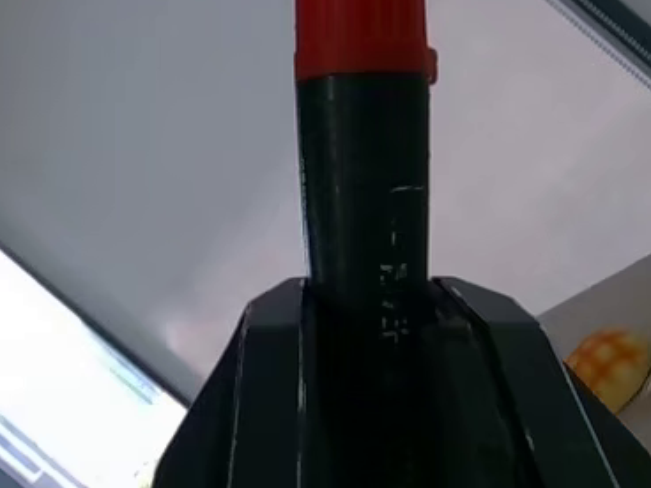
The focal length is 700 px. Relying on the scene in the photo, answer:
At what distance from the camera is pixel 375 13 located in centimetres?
8.4

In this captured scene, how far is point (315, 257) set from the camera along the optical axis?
0.296 ft

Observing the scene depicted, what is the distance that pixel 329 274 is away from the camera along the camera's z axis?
0.089 m

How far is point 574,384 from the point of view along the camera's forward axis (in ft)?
0.234

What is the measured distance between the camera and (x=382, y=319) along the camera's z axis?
0.286 feet

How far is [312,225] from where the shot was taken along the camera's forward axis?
9.1cm

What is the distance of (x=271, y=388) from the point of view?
6.9 centimetres

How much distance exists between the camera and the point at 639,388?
56.6cm

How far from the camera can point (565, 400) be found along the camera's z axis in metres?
0.069
